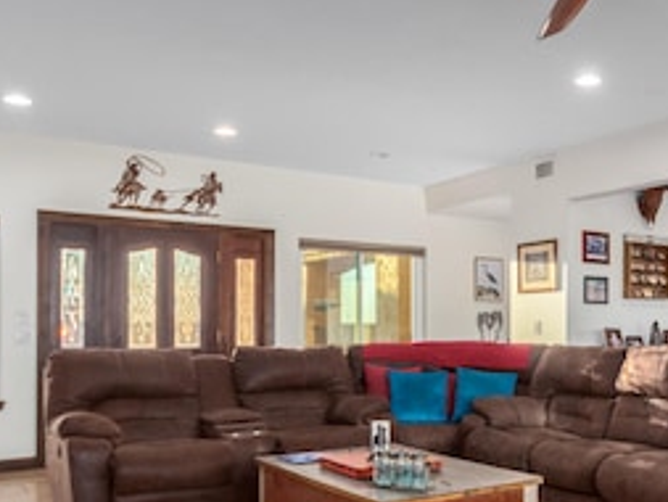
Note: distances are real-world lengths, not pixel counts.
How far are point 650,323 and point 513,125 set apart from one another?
253 centimetres

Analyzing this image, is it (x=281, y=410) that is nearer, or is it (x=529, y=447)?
(x=529, y=447)

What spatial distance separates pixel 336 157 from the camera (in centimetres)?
717

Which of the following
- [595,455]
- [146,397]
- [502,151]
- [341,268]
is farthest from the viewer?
[341,268]

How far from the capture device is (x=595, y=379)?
4.87 meters

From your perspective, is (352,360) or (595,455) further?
(352,360)

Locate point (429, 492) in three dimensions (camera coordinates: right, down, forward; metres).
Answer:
(0.36, 0.90, 3.05)

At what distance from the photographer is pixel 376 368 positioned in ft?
19.5

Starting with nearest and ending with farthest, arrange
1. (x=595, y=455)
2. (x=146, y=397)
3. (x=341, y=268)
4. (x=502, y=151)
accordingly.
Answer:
(x=595, y=455), (x=146, y=397), (x=502, y=151), (x=341, y=268)

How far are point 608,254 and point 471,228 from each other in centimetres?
198

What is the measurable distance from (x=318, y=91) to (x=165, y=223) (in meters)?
2.58

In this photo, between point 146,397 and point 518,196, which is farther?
point 518,196

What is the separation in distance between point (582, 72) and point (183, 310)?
414 cm

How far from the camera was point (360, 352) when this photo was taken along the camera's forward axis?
6.13 metres

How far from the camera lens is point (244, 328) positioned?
24.8ft

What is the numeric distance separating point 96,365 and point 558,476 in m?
2.85

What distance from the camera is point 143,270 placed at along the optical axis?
7264mm

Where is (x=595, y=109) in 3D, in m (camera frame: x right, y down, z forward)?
(1.76, -0.95, 5.31)

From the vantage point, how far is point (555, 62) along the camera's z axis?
4403 millimetres

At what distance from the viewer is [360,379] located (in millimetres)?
6018

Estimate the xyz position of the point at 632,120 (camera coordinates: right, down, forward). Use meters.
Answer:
(2.10, -0.93, 5.53)

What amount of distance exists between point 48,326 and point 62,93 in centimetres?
208

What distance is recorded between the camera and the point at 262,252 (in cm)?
767
